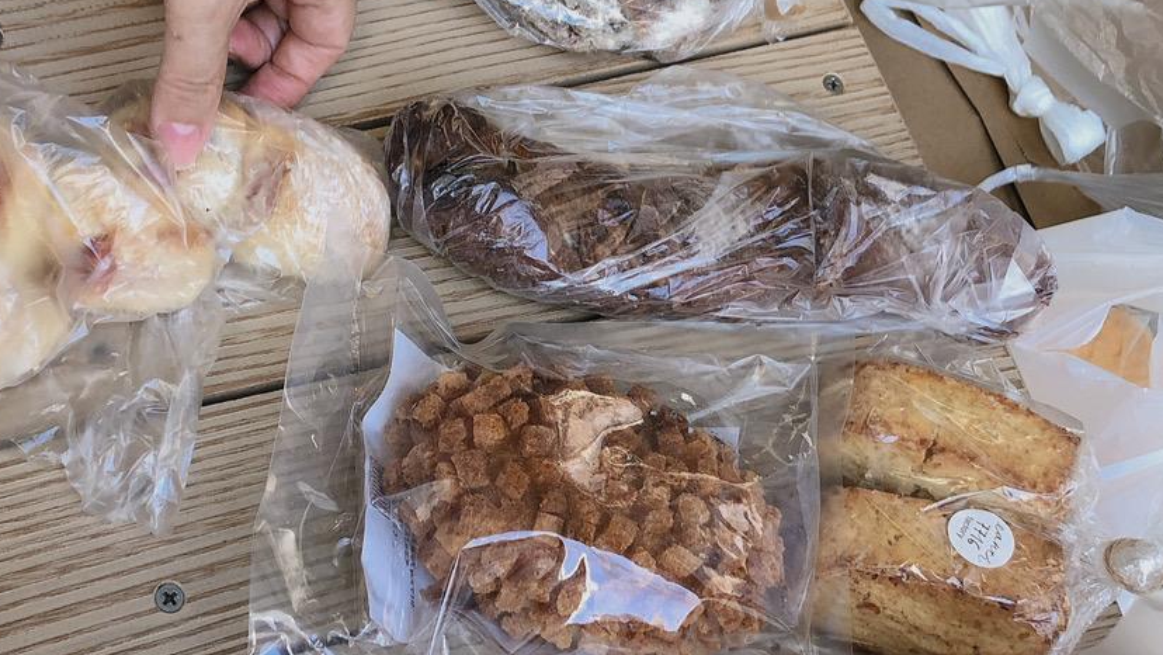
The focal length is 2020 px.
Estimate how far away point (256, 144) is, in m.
0.811
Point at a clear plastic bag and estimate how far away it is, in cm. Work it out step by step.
Location: (705, 208)
Edge pixels: (386, 158), (1049, 269)
Size in the image = sqrt((1049 - 386)**2 + (269 - 158)**2) = 672 px
True size ~ 28.0 cm
Distance from the camera = focal length * true size / size in the image = 2020 * 28.0 / 672 = 84.2 cm
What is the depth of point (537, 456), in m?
0.752
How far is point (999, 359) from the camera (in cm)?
87.8
